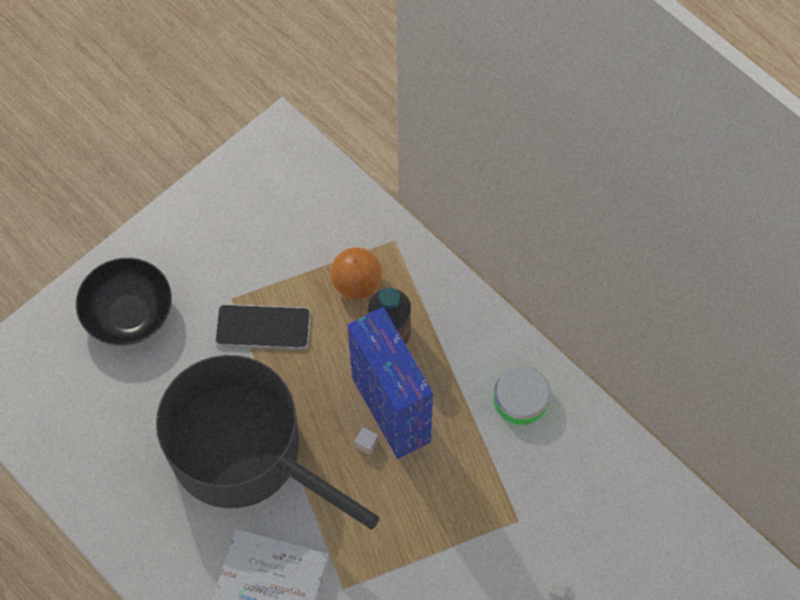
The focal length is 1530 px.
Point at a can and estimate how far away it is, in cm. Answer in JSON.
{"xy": [521, 395], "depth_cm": 227.9}
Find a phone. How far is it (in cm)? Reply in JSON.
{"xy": [263, 327], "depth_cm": 235.3}
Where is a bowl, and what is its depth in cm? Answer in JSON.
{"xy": [123, 301], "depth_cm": 237.8}
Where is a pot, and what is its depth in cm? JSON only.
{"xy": [237, 436], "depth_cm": 228.5}
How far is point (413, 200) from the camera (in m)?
3.218
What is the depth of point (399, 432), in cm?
216.8
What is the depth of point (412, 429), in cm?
218.6
